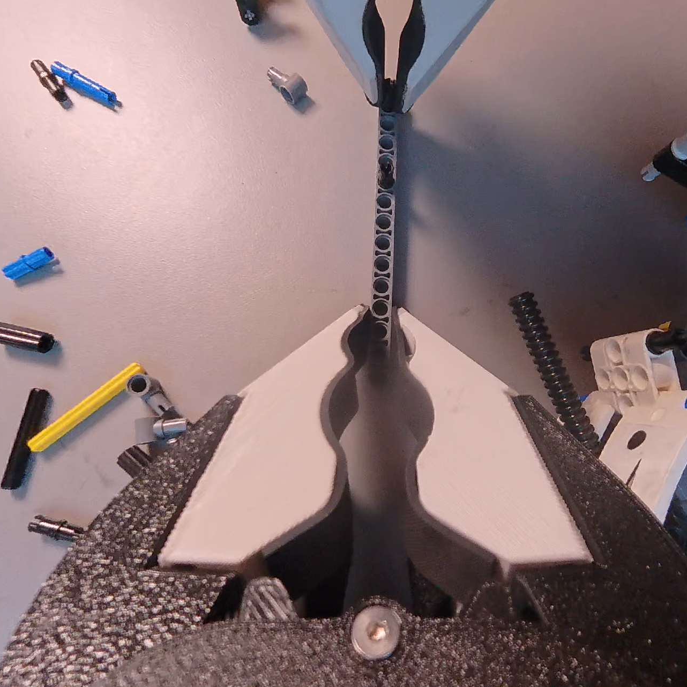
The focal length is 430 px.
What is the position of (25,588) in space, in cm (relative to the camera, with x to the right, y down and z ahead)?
(-9.4, 7.4, 13.8)

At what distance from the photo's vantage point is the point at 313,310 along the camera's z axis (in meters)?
0.156

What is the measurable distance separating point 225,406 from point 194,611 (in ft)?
0.140

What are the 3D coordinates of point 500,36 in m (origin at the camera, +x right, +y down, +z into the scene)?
(0.067, -0.129, 0.181)

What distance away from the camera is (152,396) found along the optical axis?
0.145m

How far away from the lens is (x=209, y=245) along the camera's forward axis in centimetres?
16.3

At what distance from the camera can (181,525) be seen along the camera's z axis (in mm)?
71

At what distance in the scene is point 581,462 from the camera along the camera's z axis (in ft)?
0.247

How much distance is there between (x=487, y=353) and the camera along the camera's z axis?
0.150m

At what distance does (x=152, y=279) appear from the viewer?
0.161 m

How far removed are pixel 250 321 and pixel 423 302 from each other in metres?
0.062

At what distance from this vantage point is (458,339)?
0.496ft

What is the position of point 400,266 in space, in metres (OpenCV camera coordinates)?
(0.022, -0.028, 0.159)

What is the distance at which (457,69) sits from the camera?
178 millimetres
